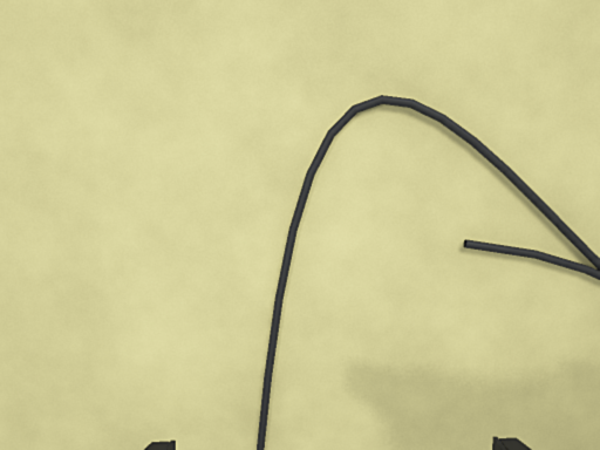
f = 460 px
<question>What's the depth to the spot at pixel [59, 379]? Answer in inches.</question>
<answer>11.0 inches.</answer>
<question>camera to the spot at pixel [373, 410] distance pls
Answer in inches.</question>
<answer>11.1 inches.</answer>
<question>Estimate the camera's range to the spot at pixel [597, 209]. Answer in inches.</question>
<answer>10.1 inches.</answer>
<question>How far from the camera would you say the spot at pixel [7, 372] is? Answer in inches.</question>
<answer>11.0 inches.</answer>
<question>How far does the camera sit from the spot at pixel [7, 164]? Answer in inches.</question>
<answer>10.1 inches.</answer>
<question>What's the distance from my viewpoint to the spot at pixel [211, 96]? Answer in inches.</question>
<answer>9.8 inches.</answer>
